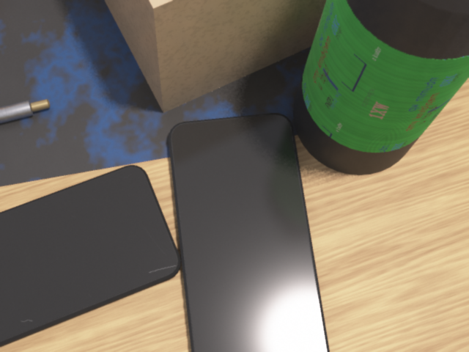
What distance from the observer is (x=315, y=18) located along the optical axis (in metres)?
0.427

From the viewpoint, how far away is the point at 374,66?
31.5 centimetres

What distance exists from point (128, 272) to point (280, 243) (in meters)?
0.085

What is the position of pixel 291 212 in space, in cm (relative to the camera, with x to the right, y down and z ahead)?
(3.2, 2.1, 42.0)

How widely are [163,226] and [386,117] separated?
139mm

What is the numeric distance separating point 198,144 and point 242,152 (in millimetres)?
25

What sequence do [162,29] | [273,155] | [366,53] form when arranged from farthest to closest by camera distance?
1. [273,155]
2. [162,29]
3. [366,53]

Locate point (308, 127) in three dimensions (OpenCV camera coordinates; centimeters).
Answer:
(4.1, -2.7, 41.8)

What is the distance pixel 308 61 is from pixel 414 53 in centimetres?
10.4

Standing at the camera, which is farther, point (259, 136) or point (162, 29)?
point (259, 136)

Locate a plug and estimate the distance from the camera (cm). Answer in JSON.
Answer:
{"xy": [21, 110], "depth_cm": 43.0}

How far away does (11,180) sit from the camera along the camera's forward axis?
42.6cm

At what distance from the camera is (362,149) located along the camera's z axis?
1.302 feet

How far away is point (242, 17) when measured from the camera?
1.247 feet

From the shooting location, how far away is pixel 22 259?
1.326ft

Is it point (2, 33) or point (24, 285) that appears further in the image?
point (2, 33)

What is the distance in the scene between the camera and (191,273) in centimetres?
40.6

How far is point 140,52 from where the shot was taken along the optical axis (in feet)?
1.385
